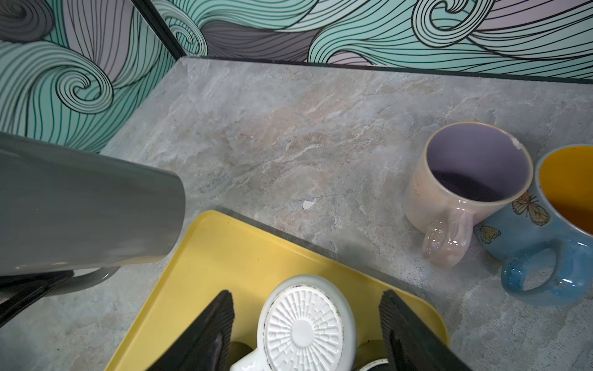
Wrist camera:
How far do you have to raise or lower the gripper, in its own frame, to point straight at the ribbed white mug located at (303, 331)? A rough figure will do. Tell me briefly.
Go 4 in down.

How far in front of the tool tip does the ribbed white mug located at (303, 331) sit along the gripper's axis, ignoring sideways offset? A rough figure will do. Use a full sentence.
The forward offset of the ribbed white mug located at (303, 331) from the gripper's fingertips along the gripper's pointing direction is 2 in.

